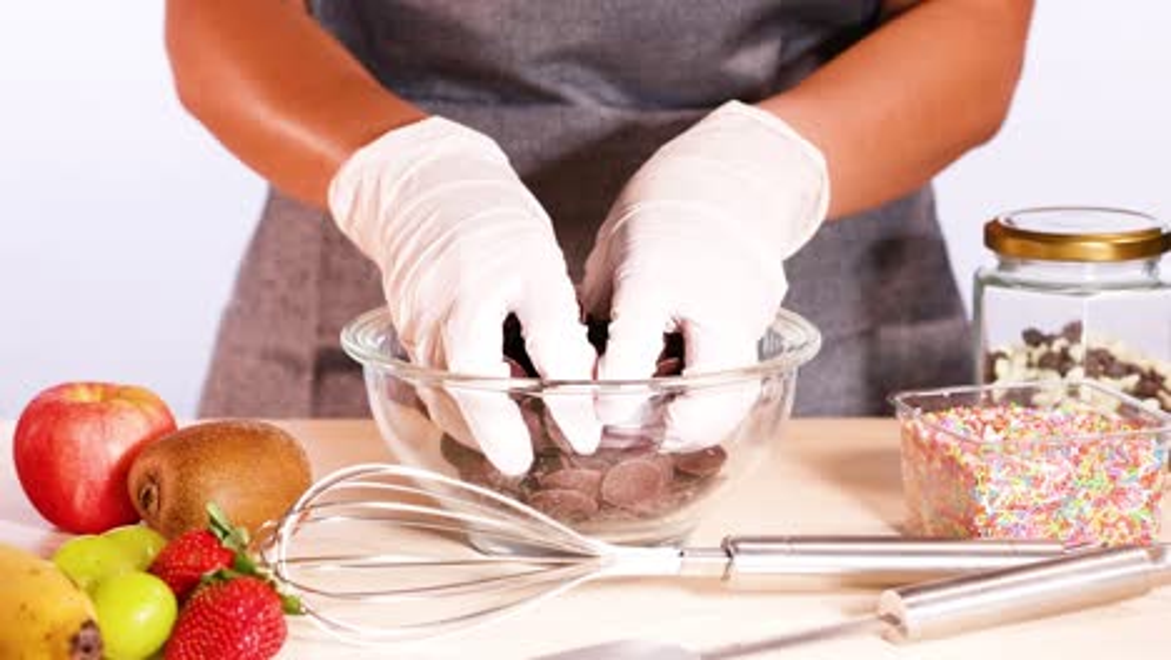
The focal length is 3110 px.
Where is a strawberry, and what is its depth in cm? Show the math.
Location: (191, 561)
Edges: (158, 576), (223, 546)
Span in pixels = sqrt((223 - 158)^2 + (576 - 546)^2) = 72 px
Physical span ≈ 2.5 cm
Distance = focal length * physical span / span in pixels = 3110 * 2.5 / 72 = 108.0 cm
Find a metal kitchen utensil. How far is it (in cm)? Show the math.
Location: (534, 556)
Edges: (263, 556), (1052, 556)
Span in pixels = 1052 - 263 = 789 px
Physical span ≈ 29.3 cm
Distance = focal length * physical span / span in pixels = 3110 * 29.3 / 789 = 115.5 cm
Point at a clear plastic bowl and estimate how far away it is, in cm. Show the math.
Location: (626, 443)
Edges: (376, 418), (776, 438)
Span in pixels = sqrt((776 - 376)^2 + (438 - 418)^2) = 400 px
Physical span ≈ 15.0 cm
Distance = focal length * physical span / span in pixels = 3110 * 15.0 / 400 = 116.6 cm
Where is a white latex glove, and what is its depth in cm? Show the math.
Location: (466, 276)
Edges: (396, 131), (579, 451)
Span in pixels = sqrt((579 - 396)^2 + (451 - 131)^2) = 369 px
Physical span ≈ 14.5 cm
Distance = focal length * physical span / span in pixels = 3110 * 14.5 / 369 = 122.2 cm
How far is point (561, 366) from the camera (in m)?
1.156
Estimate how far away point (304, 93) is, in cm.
144.2
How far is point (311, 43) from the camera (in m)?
1.482
